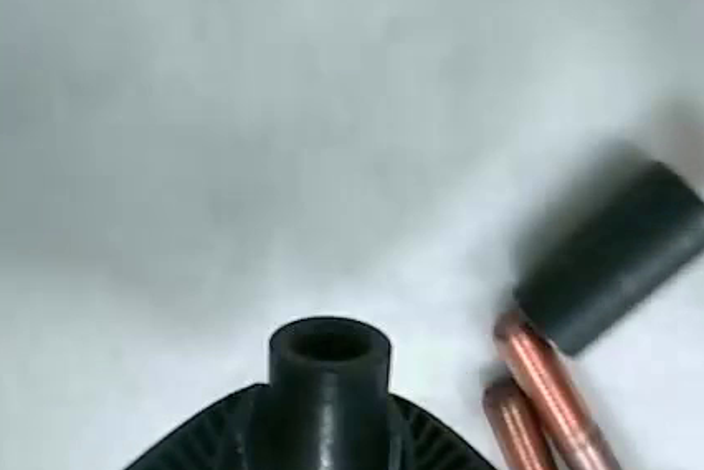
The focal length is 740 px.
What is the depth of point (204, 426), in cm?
12.2
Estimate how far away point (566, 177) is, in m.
0.13
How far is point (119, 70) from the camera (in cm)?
12.6
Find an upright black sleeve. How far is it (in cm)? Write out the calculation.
Location: (329, 441)
Endpoints: (245, 440), (390, 440)
Size in pixels = 390 − 245 = 145 px
Real size ≈ 2.4 cm
Distance = focal length × real size / size in pixels = 740 × 2.4 / 145 = 12.2 cm
